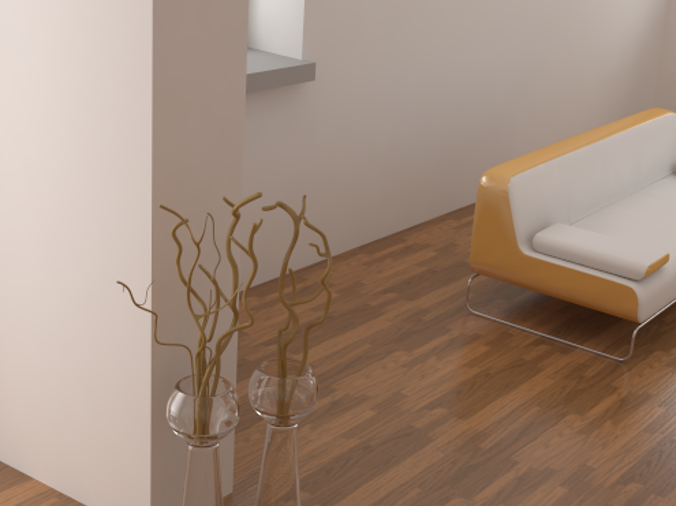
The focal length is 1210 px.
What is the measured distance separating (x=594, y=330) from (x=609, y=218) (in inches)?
24.6

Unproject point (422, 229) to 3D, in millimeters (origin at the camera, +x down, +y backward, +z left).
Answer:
(-123, -6409, -449)

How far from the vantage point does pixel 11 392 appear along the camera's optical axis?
12.7 ft

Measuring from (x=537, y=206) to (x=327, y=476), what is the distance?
1829 millimetres

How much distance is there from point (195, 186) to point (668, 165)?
3753mm

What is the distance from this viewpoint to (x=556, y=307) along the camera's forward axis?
550 cm

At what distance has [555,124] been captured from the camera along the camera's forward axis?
7474 millimetres

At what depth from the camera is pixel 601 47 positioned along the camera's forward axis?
7.71m

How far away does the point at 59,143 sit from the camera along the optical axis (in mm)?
3425

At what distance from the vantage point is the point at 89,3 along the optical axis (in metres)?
3.22

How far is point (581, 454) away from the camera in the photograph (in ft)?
13.8

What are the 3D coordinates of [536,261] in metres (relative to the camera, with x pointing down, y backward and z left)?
(0.03, -5.10, -0.84)

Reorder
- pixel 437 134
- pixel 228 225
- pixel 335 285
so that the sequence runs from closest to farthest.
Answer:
pixel 228 225 < pixel 335 285 < pixel 437 134

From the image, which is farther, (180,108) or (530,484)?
(530,484)

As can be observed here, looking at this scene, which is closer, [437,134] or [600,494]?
[600,494]

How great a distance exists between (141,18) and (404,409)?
1.93 metres

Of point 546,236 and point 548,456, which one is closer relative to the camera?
point 548,456

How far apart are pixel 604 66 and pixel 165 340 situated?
511 cm

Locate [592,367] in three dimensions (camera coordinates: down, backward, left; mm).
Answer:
(472, -4903, -1044)

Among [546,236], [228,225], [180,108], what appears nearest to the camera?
[180,108]

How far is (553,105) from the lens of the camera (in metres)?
7.39

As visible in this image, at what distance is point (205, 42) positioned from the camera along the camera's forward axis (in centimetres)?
325

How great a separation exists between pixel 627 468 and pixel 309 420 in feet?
3.74
